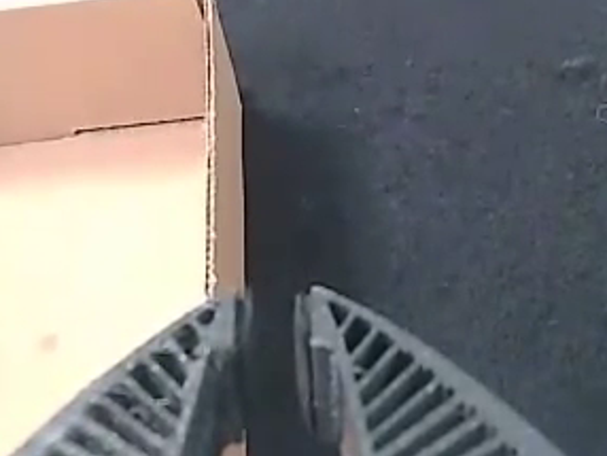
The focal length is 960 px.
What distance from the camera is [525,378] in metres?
0.228

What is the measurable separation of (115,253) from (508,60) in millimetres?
127

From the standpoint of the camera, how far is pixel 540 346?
23.2 cm

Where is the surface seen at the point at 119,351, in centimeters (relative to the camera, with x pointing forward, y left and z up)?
(24.9, 4.7, -3.1)

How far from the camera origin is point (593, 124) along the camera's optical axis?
0.266 metres

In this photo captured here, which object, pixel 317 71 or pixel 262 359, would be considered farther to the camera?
pixel 317 71

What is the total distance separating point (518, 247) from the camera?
24.8 centimetres

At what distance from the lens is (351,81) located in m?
0.289

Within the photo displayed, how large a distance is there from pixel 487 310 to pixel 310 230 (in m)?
0.053

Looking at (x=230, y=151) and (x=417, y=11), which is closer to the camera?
(x=230, y=151)

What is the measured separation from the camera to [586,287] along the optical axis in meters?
0.239

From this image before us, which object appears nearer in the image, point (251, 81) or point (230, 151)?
point (230, 151)

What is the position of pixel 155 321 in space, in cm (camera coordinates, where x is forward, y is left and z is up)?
(25.2, 3.8, -2.4)

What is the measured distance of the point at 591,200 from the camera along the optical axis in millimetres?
252

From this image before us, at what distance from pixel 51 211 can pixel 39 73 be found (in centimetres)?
3.9

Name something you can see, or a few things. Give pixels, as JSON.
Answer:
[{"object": "cardboard box", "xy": [217, 151]}]

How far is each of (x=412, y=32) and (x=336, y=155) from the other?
0.052 m

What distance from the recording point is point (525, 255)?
24.7 centimetres
